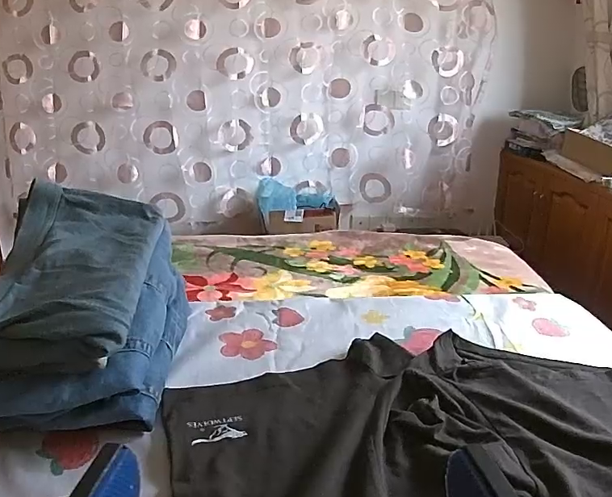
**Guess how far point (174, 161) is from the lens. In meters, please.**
around 2.10 m

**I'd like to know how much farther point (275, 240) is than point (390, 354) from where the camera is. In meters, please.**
around 1.10 m

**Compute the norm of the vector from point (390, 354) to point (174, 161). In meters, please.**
around 1.84 m

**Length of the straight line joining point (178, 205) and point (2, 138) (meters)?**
around 0.90 m

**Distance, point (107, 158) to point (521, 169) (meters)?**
around 1.85 m

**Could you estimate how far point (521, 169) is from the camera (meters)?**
around 2.12 m

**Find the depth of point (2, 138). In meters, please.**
around 1.90 m

